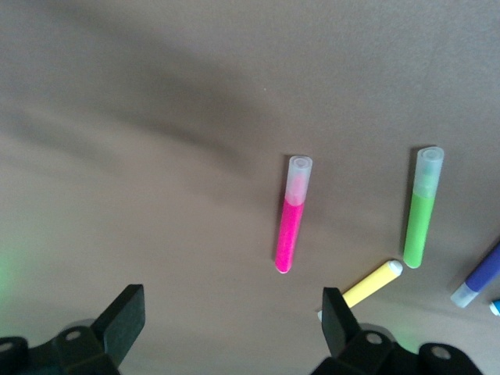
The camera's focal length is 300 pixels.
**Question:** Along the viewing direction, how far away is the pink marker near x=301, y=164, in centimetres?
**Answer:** Along the camera's viewing axis, the pink marker near x=301, y=164 is 20.3cm out.

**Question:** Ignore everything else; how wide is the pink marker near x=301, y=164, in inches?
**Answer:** The pink marker near x=301, y=164 is roughly 0.6in across.

